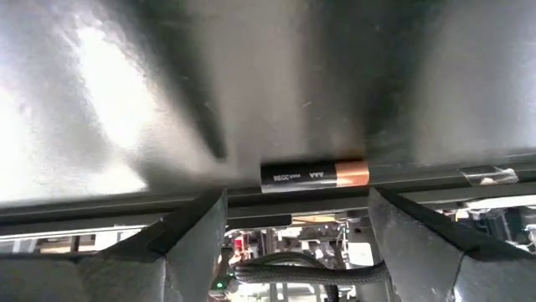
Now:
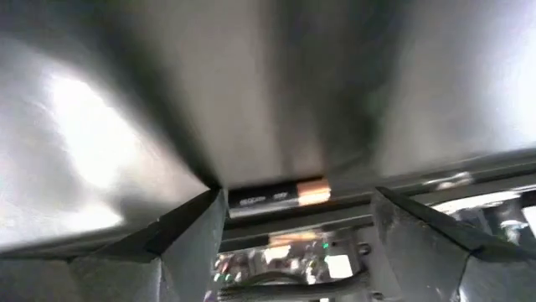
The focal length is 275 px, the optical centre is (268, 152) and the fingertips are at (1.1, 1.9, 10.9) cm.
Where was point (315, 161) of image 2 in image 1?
[352, 143]
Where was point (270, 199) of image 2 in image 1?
[306, 177]
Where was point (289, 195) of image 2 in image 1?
[326, 175]
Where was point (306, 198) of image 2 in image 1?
[344, 179]
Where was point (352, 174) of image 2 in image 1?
[391, 160]
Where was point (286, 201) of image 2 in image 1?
[322, 181]
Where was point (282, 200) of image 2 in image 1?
[318, 180]
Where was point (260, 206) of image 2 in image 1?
[294, 184]
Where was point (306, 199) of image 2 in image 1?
[344, 180]
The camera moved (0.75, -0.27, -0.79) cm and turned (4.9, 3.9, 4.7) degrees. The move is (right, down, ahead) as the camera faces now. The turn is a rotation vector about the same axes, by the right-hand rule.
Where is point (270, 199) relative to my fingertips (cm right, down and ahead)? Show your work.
Same point in image 1: (306, 177)
Lens distortion: small
Corrected for the turn = (306, 177) rotated by (-4.9, -3.9, -4.7) degrees = (290, 198)
Parallax in x = 290 - 270 = 20 px
Pixels from centre = 290 - 268 = 22 px
Depth = (focal length * move right - pixels from centre * move ahead) / parallax = (275 * 0.75 - 22 * (-0.79)) / 20 = (206.25 - (-17.38)) / 20 = 223.63 / 20 = 11.2 cm
Right of the camera = (x - centre x) * depth / focal length = (270 - 268) * 11.2 / 275 = 0.1 cm
Down from the camera = (y - centre y) * depth / focal length = (199 - 152) * 11.2 / 275 = 1.9 cm
From the fingertips = (right, down, depth) - fingertips = (0.1, 1.9, 11.2) - (1.1, 1.9, 10.9) = (-1.0, 0.0, 0.3) cm
Between the fingers? yes
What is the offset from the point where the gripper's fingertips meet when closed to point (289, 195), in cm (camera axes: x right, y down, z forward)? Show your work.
Same point in image 1: (326, 175)
Lens distortion: small
Corrected for the turn = (326, 175) rotated by (-4.9, -3.9, -4.7) degrees = (310, 194)
Parallax in x = 310 - 289 = 21 px
Pixels from centre = 310 - 268 = 42 px
Depth = (focal length * move right - pixels from centre * move ahead) / parallax = (275 * 0.75 - 42 * (-0.79)) / 21 = (206.25 - (-33.18)) / 21 = 239.43 / 21 = 11.4 cm
Right of the camera = (x - centre x) * depth / focal length = (289 - 268) * 11.4 / 275 = 0.9 cm
Down from the camera = (y - centre y) * depth / focal length = (195 - 152) * 11.4 / 275 = 1.8 cm
From the fingertips = (right, down, depth) - fingertips = (0.9, 1.8, 11.4) - (1.1, 1.9, 10.9) = (-0.2, -0.1, 0.5) cm
Between the fingers? yes
